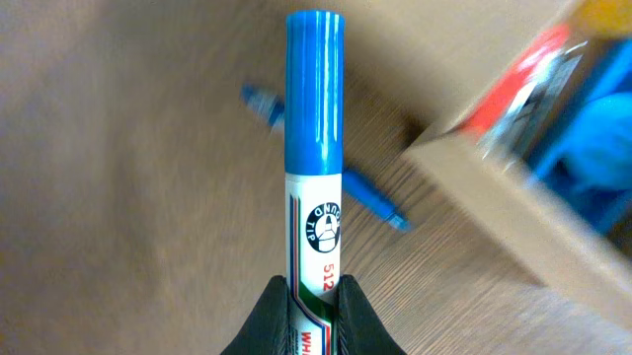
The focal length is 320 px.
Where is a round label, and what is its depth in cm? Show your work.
Location: (323, 220)
Edge pixels: (322, 204), (322, 251)
Span in pixels = 251 - 204 = 47 px
True span ≈ 1.2 cm
Depth = focal length · true span / span in pixels = 320 · 1.2 / 47 = 8.2 cm
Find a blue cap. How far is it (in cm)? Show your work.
Location: (314, 65)
Edge pixels: (286, 92), (342, 93)
Span in pixels = √((342 - 286)² + (93 - 92)²) = 56 px
True span ≈ 1.4 cm
Depth = focal length · true span / span in pixels = 320 · 1.4 / 56 = 8.0 cm
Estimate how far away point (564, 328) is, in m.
0.21
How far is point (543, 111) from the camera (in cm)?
19.6
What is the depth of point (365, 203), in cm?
21.2
